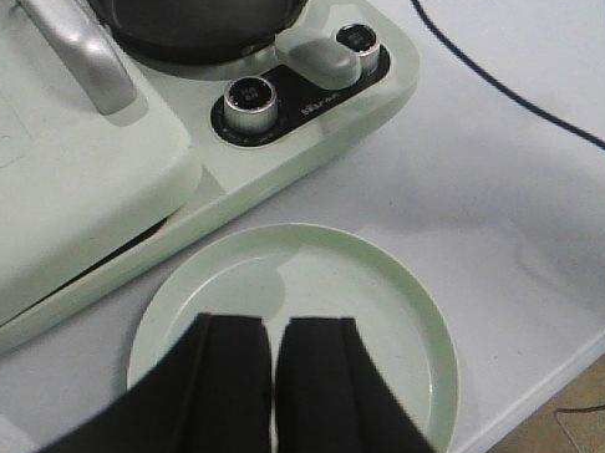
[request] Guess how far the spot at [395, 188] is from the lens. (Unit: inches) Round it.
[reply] ~17in
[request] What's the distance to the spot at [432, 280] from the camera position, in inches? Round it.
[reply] ~16in
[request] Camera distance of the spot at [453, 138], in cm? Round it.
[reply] ~46cm
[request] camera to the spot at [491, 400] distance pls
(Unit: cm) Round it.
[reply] ~36cm
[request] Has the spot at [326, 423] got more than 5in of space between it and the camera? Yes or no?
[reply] No
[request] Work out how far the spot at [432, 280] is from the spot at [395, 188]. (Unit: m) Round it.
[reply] ~0.07m
